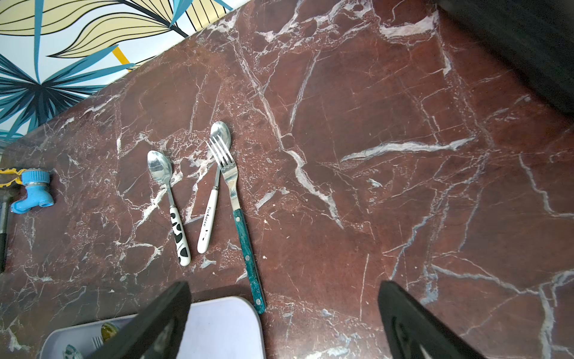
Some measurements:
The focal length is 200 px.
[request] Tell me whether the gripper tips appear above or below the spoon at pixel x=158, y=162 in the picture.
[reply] Below
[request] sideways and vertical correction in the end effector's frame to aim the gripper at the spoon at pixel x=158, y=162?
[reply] Left by 19.8 cm, down by 3.6 cm
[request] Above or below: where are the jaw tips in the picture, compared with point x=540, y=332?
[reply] Above
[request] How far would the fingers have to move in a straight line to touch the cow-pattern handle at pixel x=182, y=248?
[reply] Around 23.0 cm
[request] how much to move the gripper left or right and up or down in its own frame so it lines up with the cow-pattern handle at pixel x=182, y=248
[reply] Left by 13.8 cm, down by 11.7 cm
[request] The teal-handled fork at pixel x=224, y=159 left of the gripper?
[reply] Yep
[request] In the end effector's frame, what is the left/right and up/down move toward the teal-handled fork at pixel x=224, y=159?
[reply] Left by 8.7 cm, down by 2.2 cm
